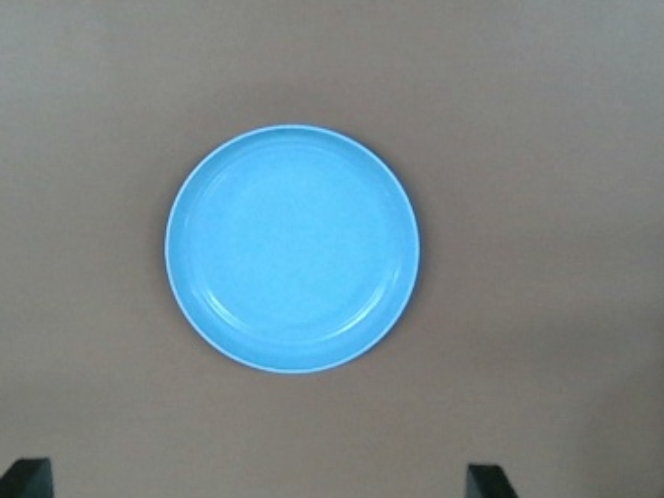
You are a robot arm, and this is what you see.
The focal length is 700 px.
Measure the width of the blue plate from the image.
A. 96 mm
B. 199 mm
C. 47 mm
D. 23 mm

B

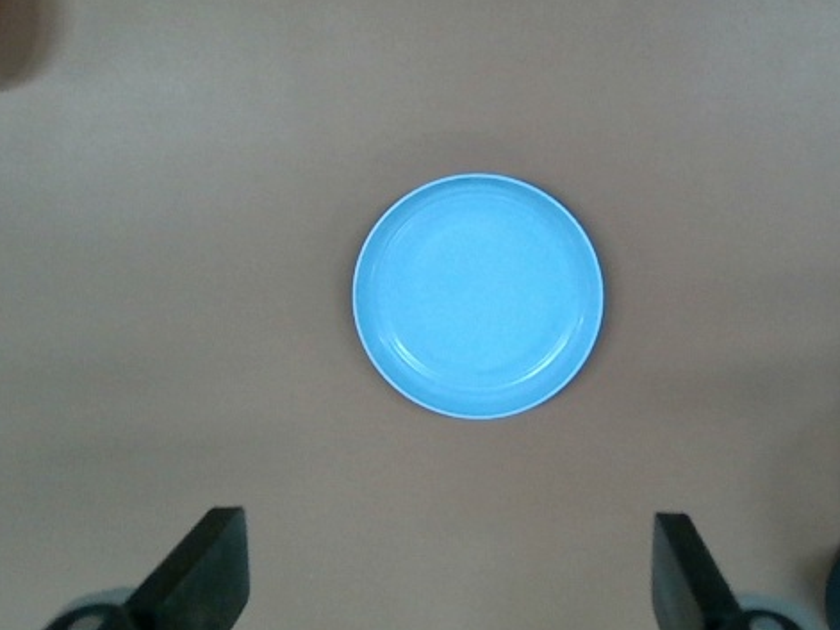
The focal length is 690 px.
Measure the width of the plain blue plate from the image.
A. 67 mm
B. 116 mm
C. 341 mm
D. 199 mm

D

